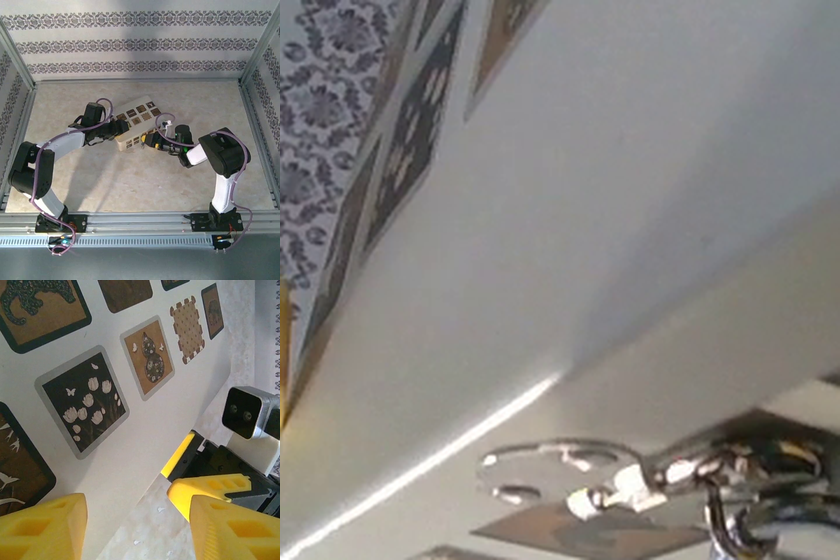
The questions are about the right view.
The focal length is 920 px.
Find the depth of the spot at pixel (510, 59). 11.8 centimeters
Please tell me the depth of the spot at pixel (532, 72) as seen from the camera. 11.0 centimeters
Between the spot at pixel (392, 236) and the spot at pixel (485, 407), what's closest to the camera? The spot at pixel (485, 407)
